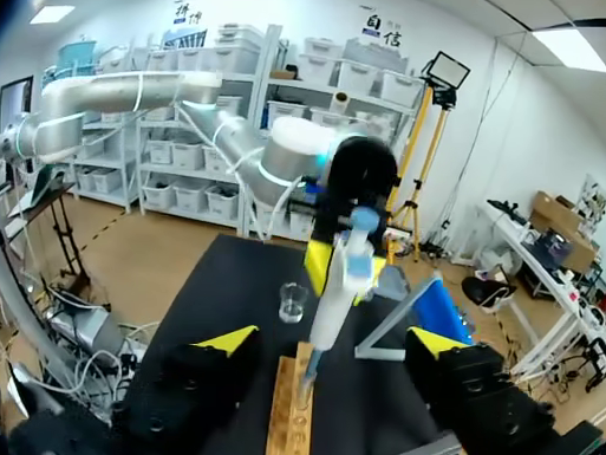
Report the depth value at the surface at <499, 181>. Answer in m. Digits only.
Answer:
2.15
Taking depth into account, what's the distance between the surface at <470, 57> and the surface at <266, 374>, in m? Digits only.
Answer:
2.87
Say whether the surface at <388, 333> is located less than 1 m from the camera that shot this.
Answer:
yes
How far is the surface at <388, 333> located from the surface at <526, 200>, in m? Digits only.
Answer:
3.06
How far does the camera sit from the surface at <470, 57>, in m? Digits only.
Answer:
1.61
